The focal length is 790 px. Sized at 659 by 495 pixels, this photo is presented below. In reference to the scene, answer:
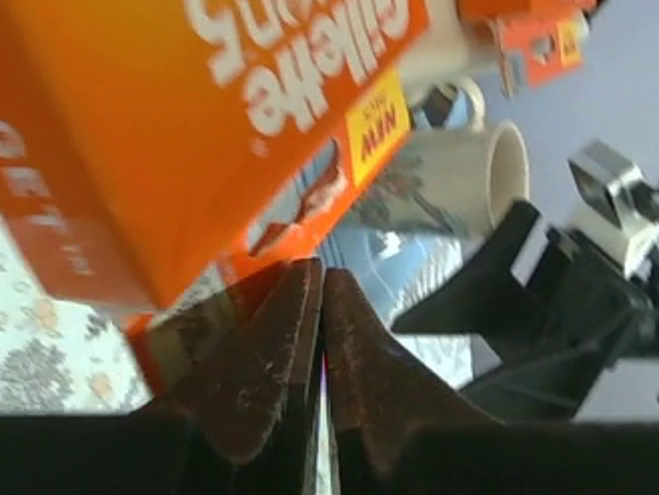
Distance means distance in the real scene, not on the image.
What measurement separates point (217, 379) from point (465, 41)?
0.195m

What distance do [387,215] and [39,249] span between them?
1.644 feet

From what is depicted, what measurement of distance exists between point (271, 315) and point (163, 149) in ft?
0.093

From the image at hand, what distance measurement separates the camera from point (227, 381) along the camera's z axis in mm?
90

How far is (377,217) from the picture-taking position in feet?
1.988

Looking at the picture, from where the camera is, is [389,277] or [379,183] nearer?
[379,183]

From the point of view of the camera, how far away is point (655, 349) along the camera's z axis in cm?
52.1

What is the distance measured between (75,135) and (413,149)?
50.7 cm

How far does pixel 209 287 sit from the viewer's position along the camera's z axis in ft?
0.401

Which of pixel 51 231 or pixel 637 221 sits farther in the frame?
pixel 637 221

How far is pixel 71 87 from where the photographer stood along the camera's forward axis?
9.2cm

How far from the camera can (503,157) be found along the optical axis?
1.987 ft

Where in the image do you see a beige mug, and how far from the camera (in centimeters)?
(455, 171), 56.3 centimeters

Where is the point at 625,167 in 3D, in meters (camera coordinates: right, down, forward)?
(0.172, -0.047, 0.452)

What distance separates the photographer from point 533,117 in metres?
0.848

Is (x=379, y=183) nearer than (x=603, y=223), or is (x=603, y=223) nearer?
(x=603, y=223)

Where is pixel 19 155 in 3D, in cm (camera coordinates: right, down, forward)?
(-3.9, -1.2, 9.7)

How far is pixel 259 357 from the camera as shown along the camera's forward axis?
9.7 centimetres
